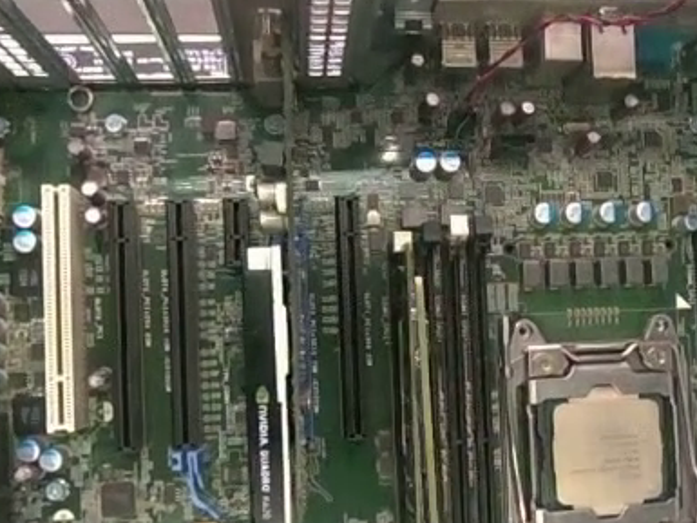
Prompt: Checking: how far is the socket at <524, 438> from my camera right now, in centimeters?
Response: 26.9 cm

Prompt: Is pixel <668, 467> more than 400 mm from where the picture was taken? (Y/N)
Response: N

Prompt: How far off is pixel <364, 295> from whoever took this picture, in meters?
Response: 0.272 m

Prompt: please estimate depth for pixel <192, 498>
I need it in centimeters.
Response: 24.4 cm

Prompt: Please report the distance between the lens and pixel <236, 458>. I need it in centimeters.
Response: 26.2 cm

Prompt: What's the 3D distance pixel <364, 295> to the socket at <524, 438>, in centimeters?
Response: 8.2 cm

